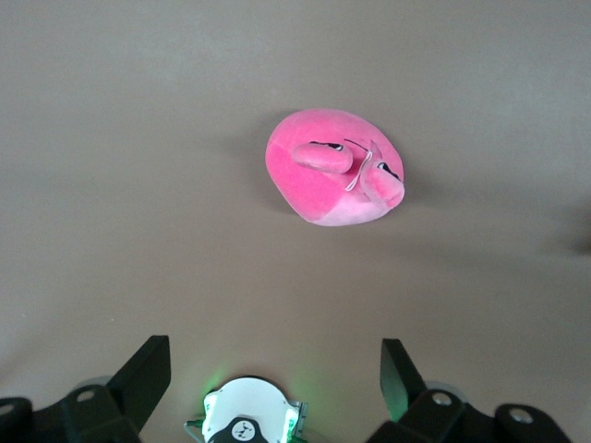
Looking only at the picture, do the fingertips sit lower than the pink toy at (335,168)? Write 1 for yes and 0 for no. 1
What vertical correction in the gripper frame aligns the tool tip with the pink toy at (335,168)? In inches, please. up by 4.0 inches
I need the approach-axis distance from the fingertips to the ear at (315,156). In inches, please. about 8.0 inches
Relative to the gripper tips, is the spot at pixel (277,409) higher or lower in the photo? lower
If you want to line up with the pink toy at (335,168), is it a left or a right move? right
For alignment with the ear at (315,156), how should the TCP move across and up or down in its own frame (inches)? right by 1.1 inches / up by 4.5 inches
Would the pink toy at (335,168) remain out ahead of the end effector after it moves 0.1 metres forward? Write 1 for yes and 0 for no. 1
